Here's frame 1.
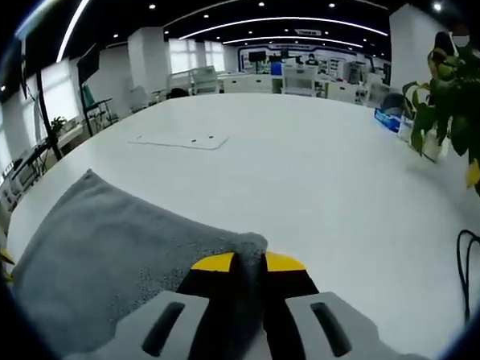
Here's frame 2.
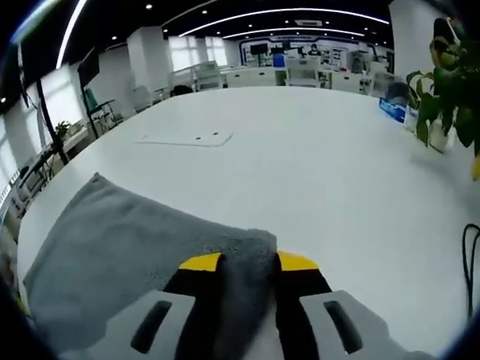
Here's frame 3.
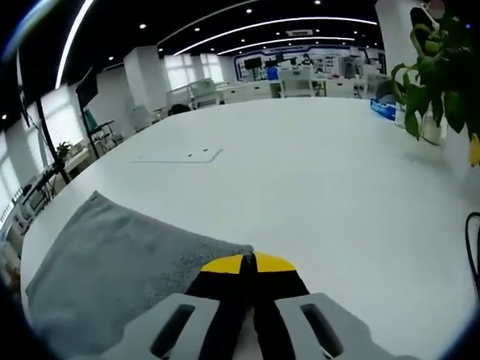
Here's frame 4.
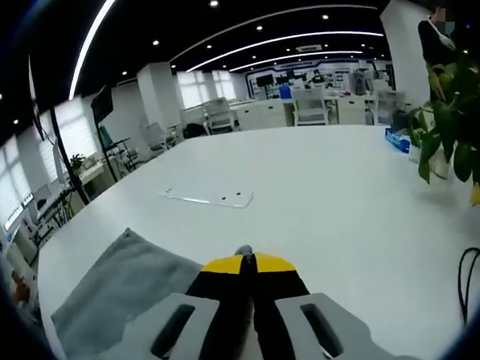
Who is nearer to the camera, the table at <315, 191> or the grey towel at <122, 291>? The grey towel
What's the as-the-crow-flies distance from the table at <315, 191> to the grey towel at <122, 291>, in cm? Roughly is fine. 39 centimeters
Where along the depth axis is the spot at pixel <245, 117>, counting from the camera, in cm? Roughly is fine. 265 centimeters
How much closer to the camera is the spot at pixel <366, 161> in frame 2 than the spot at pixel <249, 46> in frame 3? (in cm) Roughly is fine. 490 centimeters
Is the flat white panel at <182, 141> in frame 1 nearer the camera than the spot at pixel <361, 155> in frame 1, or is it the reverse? The spot at pixel <361, 155> in frame 1
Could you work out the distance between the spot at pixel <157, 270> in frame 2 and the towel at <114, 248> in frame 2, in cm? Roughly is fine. 7 centimeters
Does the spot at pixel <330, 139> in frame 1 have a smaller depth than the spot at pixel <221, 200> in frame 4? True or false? True
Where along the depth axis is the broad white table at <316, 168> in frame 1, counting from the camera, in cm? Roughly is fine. 22 centimeters
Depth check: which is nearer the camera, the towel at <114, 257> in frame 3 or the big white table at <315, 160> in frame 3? The towel
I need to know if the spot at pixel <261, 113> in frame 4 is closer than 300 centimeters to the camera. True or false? True
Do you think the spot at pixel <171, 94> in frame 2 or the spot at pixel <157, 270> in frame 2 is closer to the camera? The spot at pixel <157, 270> in frame 2
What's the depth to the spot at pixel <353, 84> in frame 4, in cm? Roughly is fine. 213 centimeters
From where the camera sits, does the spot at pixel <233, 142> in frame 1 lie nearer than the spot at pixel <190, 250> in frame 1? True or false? False
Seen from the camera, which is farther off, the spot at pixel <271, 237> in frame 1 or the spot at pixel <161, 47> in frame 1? The spot at pixel <161, 47> in frame 1
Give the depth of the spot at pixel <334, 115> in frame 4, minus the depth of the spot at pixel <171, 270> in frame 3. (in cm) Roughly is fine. 198 centimeters
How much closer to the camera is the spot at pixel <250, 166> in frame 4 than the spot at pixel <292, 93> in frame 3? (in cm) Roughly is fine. 166 centimeters
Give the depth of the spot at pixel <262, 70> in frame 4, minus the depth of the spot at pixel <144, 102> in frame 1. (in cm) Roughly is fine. 277 centimeters
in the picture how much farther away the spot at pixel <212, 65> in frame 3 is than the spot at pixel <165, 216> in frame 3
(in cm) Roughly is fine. 532 centimeters
